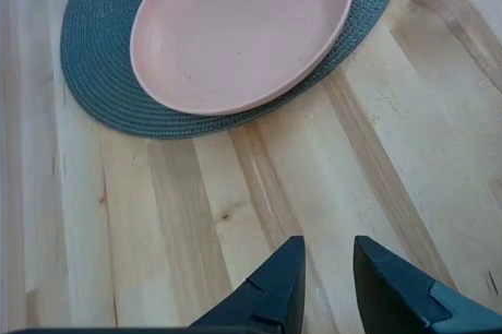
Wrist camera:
(1) Gripper-to-pink plate at pixel 241,46 alignment offset, please.
Solution: left 62 mm, then up 69 mm
(2) Camera-to-pink plate at pixel 241,46 range?
Solution: ~286 mm
